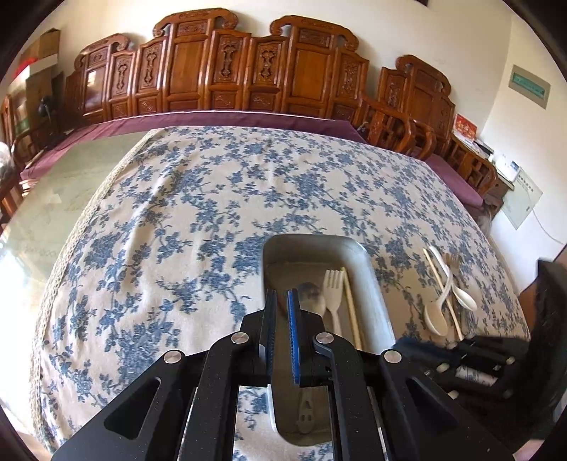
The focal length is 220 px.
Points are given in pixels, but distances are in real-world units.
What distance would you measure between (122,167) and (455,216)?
848mm

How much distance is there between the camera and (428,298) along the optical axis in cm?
27.5

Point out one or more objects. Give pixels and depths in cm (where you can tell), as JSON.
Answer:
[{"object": "pale chopstick", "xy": [351, 305], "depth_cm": 24.8}, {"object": "white fork", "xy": [332, 287], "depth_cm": 25.2}, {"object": "bare glass tabletop", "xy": [43, 220]}, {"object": "metal tray", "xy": [361, 280], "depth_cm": 24.5}]

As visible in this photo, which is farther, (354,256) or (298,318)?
(354,256)

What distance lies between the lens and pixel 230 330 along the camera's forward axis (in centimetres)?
21.2

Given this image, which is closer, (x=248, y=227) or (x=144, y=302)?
(x=144, y=302)

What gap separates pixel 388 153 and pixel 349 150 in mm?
187

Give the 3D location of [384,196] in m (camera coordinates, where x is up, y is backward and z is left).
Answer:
(0.100, -0.440, -0.224)

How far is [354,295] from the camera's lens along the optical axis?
0.849 ft

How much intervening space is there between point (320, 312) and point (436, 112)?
5.578ft

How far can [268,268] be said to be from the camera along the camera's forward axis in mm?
266

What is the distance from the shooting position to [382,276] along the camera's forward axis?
0.291m

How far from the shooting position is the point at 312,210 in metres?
0.361

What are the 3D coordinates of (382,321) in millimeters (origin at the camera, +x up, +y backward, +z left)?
(-80, -193, -100)

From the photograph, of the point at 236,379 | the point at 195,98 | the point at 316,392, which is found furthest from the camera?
the point at 195,98

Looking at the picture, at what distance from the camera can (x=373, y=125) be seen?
942 millimetres

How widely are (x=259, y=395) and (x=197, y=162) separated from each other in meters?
0.425

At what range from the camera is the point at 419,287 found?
0.945ft
